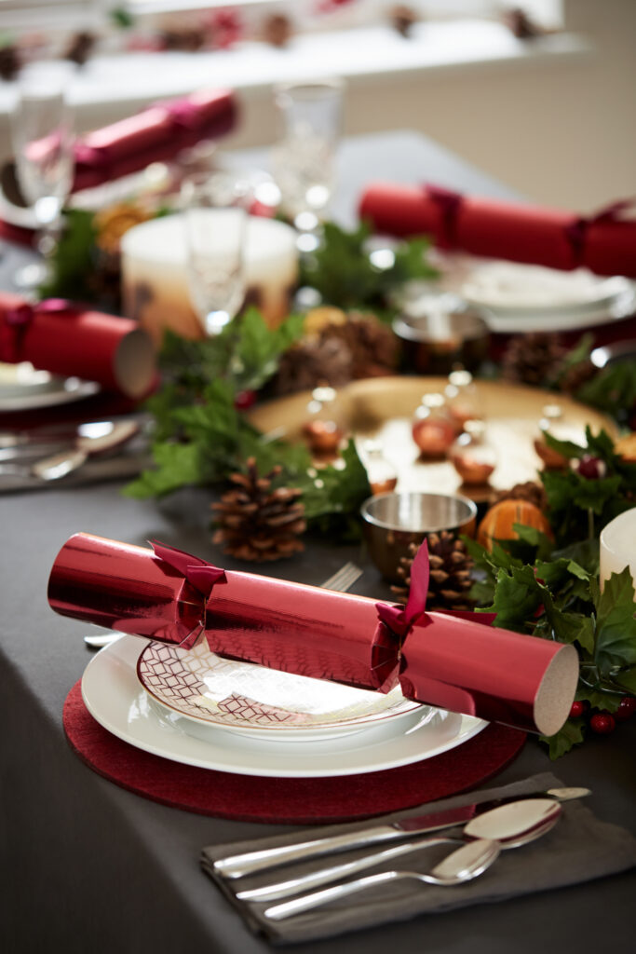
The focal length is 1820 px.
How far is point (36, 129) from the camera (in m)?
2.168
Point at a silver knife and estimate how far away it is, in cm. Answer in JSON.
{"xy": [376, 834], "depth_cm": 107.1}
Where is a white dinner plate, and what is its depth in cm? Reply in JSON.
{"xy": [245, 751], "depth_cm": 115.2}
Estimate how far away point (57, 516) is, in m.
1.598
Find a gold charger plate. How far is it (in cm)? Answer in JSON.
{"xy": [400, 405], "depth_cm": 179.7}
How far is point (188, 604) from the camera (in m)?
1.214
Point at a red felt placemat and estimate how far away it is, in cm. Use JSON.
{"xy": [284, 793], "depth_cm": 113.5}
